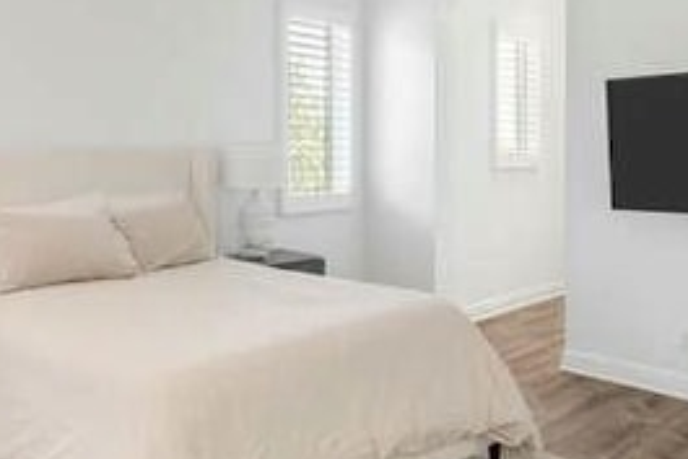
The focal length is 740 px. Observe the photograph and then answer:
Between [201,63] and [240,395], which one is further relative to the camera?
[201,63]

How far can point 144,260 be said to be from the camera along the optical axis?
3.54m

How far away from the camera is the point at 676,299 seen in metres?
4.13

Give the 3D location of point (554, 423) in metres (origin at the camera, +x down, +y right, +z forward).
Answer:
(0.92, 0.99, 3.69)

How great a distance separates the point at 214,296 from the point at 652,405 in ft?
7.88

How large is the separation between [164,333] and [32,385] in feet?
1.36

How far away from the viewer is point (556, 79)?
6.61 meters

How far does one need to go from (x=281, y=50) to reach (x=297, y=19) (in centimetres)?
29

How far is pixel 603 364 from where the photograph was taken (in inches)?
174

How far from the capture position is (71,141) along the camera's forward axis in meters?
3.84

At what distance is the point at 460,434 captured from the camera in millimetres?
2694

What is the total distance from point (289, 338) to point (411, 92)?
3.33 metres

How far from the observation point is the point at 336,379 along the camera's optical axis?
2.31m

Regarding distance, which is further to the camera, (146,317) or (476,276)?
(476,276)

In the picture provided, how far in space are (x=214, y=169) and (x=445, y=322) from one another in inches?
83.1

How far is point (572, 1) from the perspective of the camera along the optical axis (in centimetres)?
436

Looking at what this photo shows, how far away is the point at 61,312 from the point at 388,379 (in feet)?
3.86

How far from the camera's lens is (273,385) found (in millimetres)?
2130

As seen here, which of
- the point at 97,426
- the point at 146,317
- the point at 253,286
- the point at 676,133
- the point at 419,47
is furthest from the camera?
the point at 419,47

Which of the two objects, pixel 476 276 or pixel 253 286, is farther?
pixel 476 276

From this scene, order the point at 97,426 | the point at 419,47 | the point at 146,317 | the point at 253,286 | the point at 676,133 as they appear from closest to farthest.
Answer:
the point at 97,426, the point at 146,317, the point at 253,286, the point at 676,133, the point at 419,47

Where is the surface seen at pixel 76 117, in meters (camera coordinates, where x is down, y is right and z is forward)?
(-0.60, -1.44, 3.85)

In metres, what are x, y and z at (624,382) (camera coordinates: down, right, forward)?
(0.84, 1.55, 4.32)
